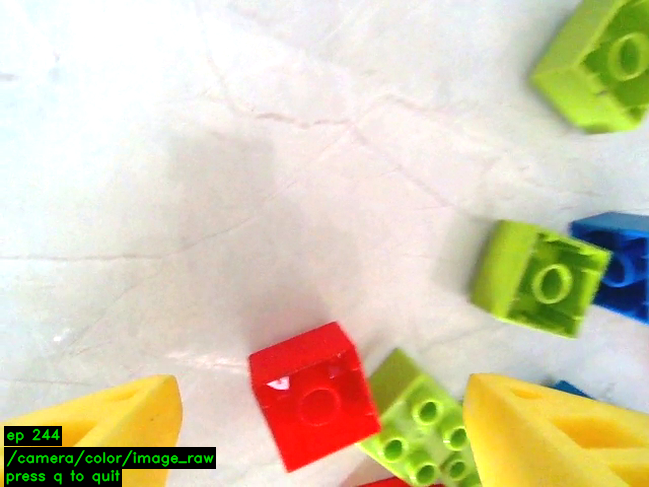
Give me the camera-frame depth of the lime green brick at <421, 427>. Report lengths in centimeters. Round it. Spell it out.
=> thirteen centimetres
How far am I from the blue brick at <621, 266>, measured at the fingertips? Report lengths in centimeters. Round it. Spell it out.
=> twelve centimetres
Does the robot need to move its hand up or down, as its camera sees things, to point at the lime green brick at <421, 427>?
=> down
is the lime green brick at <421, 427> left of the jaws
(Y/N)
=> N
